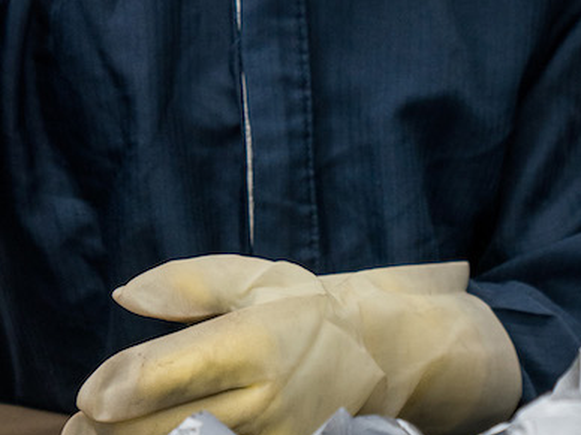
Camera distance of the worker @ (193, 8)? 5.5 feet.
